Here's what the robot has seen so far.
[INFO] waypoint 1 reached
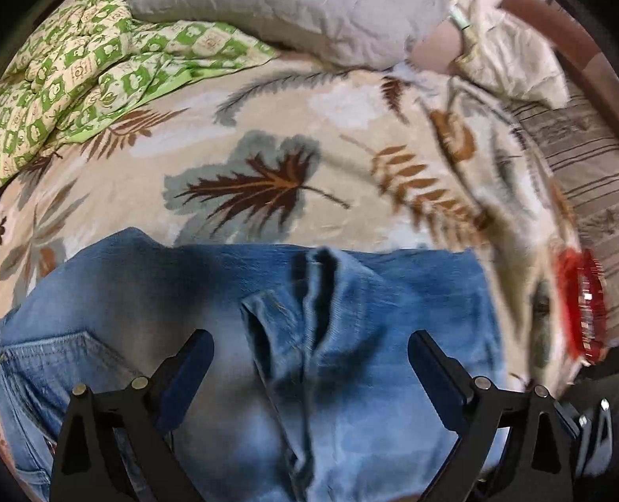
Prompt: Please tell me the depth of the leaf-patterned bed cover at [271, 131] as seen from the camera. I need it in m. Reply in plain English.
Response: The estimated depth of the leaf-patterned bed cover at [271, 131] from the camera is 0.222 m.

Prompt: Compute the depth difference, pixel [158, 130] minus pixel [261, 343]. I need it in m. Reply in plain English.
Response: The depth gap between pixel [261, 343] and the farther pixel [158, 130] is 0.094 m.

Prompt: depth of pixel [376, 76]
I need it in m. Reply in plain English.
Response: The estimated depth of pixel [376, 76] from the camera is 0.292 m.

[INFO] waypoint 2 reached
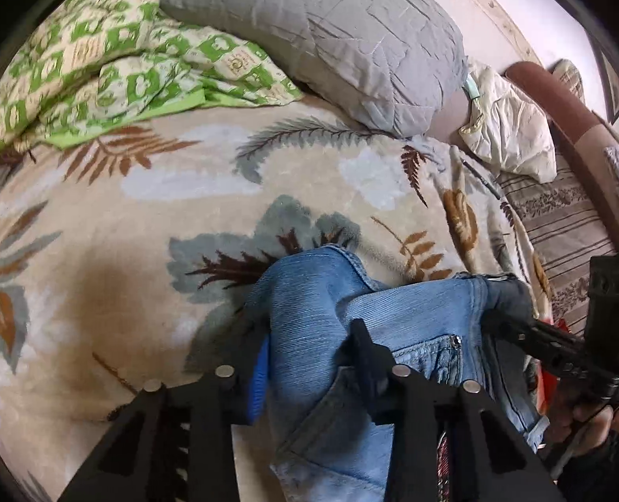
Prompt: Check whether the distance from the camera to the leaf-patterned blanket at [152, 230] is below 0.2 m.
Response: yes

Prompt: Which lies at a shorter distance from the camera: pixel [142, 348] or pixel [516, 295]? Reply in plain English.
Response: Of pixel [142, 348] and pixel [516, 295], the camera is closer to pixel [142, 348].

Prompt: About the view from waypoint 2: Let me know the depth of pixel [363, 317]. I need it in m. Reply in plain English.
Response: The z-distance from the camera to pixel [363, 317] is 0.117 m.

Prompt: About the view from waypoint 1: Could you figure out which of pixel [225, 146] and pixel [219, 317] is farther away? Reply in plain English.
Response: Of pixel [225, 146] and pixel [219, 317], the more remote from the camera is pixel [225, 146].

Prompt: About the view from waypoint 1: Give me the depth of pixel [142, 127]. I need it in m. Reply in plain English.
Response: Pixel [142, 127] is at a depth of 0.206 m.

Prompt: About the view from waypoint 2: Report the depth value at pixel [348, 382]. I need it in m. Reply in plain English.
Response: The range from the camera to pixel [348, 382] is 0.088 m.

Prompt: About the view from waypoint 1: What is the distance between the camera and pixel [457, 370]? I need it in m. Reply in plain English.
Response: The camera is separated from pixel [457, 370] by 0.070 m.

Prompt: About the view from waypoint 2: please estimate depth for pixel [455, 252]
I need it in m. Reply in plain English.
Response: The picture puts pixel [455, 252] at a depth of 0.267 m.

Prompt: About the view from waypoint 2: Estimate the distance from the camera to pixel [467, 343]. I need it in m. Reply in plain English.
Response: Pixel [467, 343] appears at a camera distance of 0.135 m.

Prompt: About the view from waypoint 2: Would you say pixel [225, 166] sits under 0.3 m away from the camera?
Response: yes

